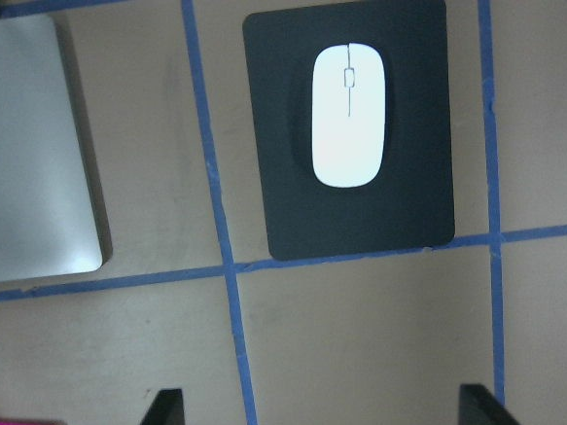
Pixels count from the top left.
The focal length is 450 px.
The left/right displacement of the mouse at pixel column 348, row 87 relative to the tool tip is 37 mm right.
Along the tool axis, the mouse at pixel column 348, row 87 sits beyond the tool tip by 213 mm.
